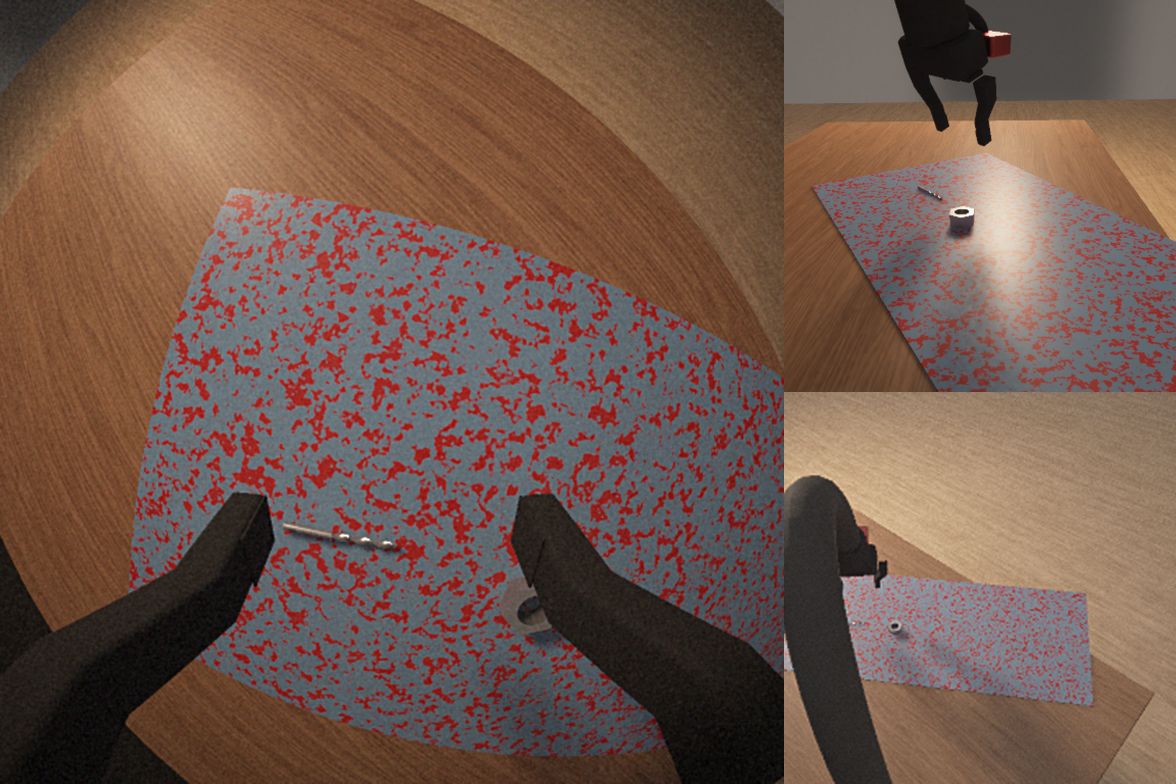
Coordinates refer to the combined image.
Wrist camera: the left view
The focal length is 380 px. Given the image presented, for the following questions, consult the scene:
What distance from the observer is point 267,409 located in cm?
17.3

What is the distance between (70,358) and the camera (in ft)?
0.626

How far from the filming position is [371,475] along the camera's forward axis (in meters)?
0.168

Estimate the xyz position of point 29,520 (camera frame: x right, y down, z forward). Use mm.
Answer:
(-293, 104, 193)

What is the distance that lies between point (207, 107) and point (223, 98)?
13 mm

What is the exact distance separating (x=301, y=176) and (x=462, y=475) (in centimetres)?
17.4

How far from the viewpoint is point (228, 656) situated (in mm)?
172

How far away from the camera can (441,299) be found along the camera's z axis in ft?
0.550

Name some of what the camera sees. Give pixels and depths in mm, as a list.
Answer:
- nut (526, 618): 152 mm

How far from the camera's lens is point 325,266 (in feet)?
0.568

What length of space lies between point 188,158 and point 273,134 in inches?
2.42

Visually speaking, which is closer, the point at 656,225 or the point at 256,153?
the point at 656,225

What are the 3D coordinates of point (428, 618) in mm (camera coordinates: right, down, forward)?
(18, 111, 163)

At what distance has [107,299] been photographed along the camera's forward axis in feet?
0.619

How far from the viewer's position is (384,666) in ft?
0.537

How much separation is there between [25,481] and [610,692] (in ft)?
1.437
